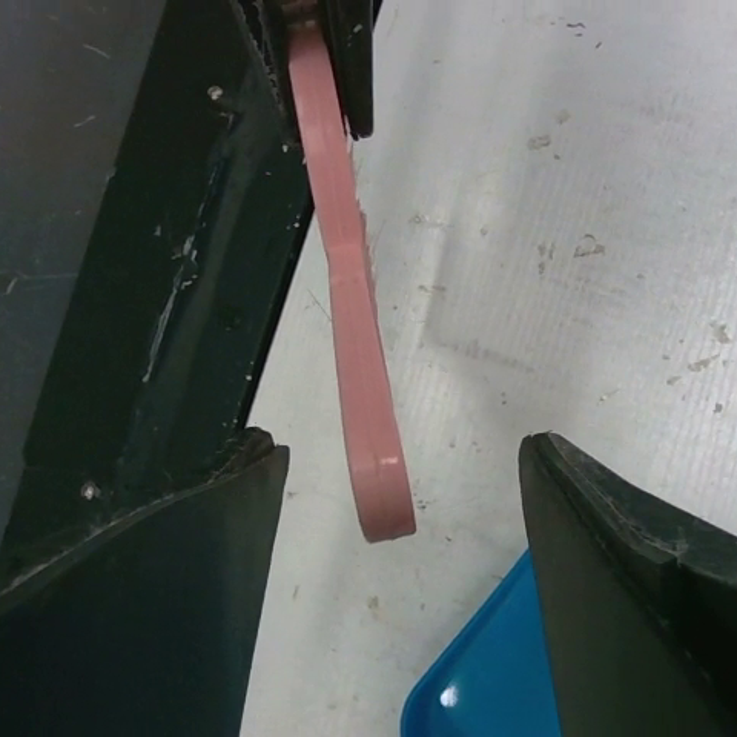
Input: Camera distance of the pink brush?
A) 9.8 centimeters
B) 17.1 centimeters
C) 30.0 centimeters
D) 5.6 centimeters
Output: A
